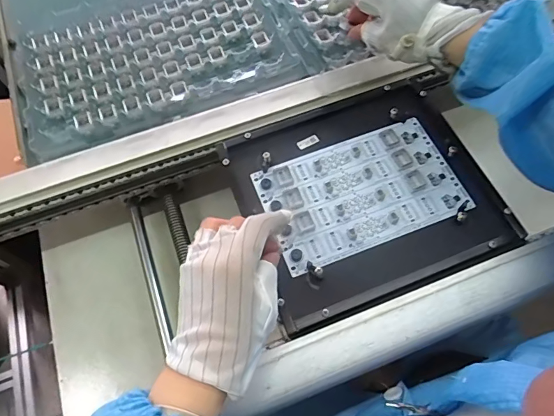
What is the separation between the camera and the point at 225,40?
1.772ft

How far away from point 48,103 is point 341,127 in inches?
14.15

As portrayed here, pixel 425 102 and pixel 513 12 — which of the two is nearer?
pixel 513 12

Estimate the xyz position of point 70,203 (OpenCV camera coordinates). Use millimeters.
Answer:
(-241, -5, 485)

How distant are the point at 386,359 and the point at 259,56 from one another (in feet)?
1.259

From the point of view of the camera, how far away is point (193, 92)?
50.6cm

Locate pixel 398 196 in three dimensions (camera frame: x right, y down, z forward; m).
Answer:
(0.132, -0.013, 0.451)

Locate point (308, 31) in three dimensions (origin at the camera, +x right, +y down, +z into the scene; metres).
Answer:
(0.041, -0.226, 0.532)

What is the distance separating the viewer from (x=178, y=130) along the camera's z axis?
1.619 feet

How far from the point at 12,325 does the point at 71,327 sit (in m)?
0.700

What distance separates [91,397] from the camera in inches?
19.25

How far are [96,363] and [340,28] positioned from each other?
0.507 meters

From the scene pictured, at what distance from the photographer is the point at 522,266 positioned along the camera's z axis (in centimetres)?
40.3

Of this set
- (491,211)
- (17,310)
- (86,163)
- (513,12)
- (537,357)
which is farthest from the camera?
(17,310)

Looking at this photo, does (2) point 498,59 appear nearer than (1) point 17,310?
Yes

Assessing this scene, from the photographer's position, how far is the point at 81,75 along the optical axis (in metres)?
0.525

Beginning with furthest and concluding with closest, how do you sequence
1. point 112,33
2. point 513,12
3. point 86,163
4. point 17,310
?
point 17,310, point 112,33, point 86,163, point 513,12

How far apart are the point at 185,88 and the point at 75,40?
17.6 cm

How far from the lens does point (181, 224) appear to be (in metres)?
0.527

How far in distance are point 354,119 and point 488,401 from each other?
0.322 metres

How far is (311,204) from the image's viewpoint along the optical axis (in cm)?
45.2

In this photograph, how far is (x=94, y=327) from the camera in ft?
1.697

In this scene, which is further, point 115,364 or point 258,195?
point 115,364
